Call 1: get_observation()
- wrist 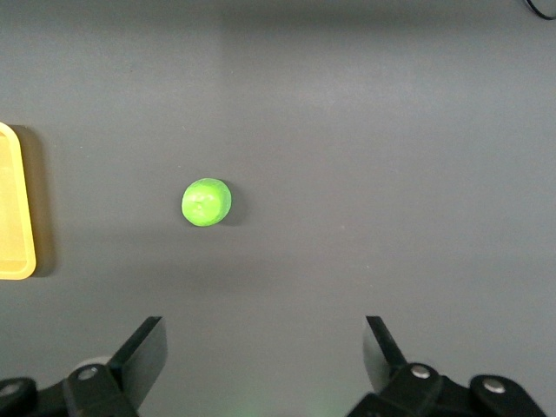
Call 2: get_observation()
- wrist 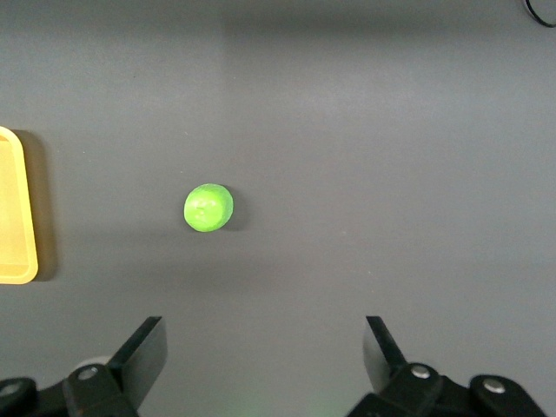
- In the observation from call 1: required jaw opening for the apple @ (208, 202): 7.8 centimetres
